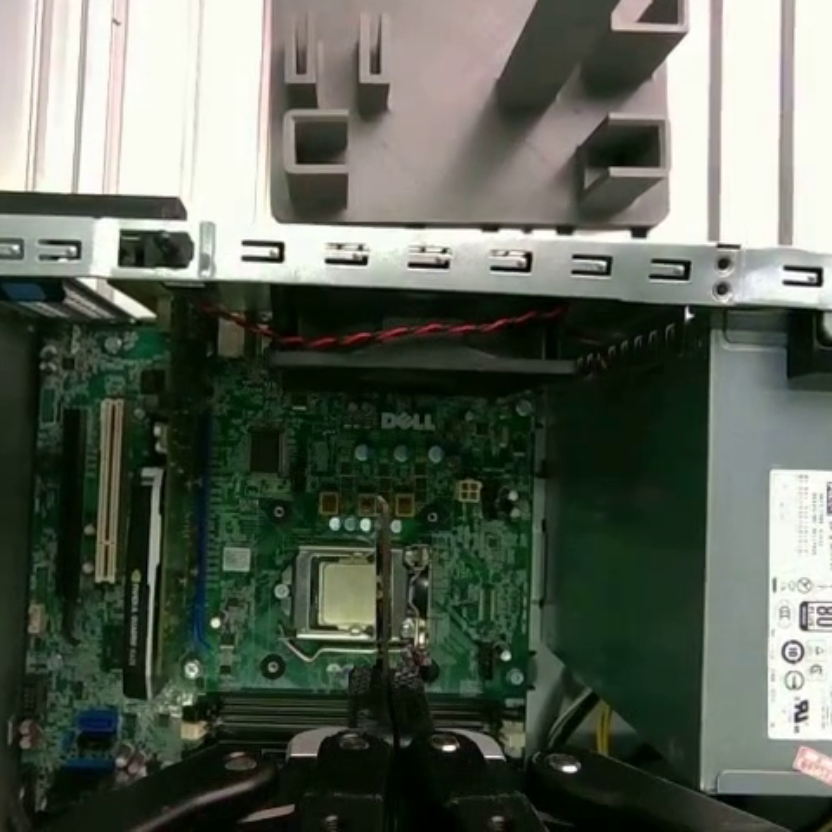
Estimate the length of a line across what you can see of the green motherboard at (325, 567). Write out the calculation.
True span ≈ 24.2 cm
Endpoints: (32, 561), (529, 572)
Span in the image = √((529 - 32)² + (572 - 561)²) = 497 px
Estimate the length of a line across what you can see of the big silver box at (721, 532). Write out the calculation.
True span ≈ 13.2 cm
Endpoints: (721, 331), (721, 791)
Span in the image = 791 - 331 = 460 px
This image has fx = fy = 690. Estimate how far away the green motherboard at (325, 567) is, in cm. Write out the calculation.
Depth = focal length × true span / span in the image = 690 × 24.2 / 497 = 33.6 cm
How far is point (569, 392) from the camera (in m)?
0.318
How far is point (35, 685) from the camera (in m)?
0.325
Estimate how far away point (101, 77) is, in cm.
35.4
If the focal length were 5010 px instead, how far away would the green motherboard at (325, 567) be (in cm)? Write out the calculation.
Depth = focal length × true span / span in the image = 5010 × 24.2 / 497 = 243.9 cm
